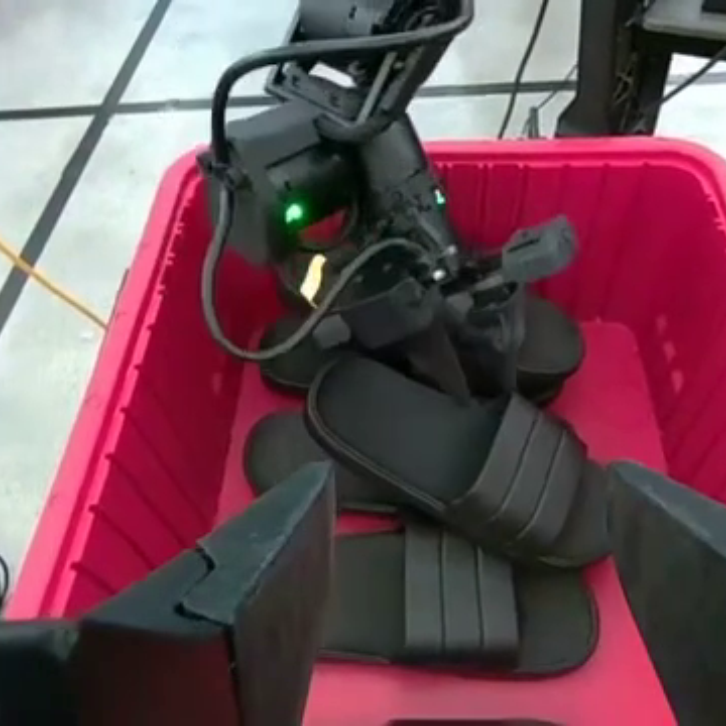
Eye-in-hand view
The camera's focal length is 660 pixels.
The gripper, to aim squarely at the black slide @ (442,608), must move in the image down.
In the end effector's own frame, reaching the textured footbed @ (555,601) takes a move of 0.094 metres right, 0.265 metres down and 0.292 metres forward.
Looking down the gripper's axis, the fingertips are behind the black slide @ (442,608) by 0.267 metres.
